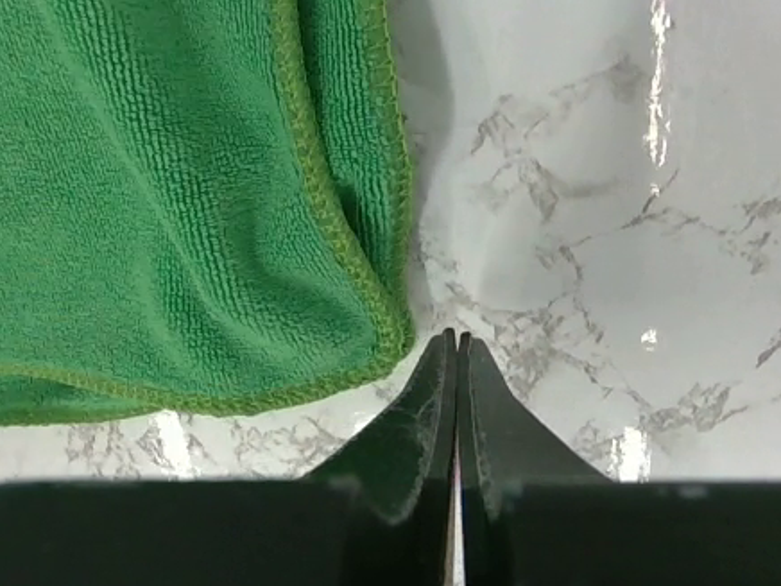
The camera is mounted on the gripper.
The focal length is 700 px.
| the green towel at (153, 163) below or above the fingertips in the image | above |
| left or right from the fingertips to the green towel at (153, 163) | left |
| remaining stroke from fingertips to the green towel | 2.6 cm |
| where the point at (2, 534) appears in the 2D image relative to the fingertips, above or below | below |
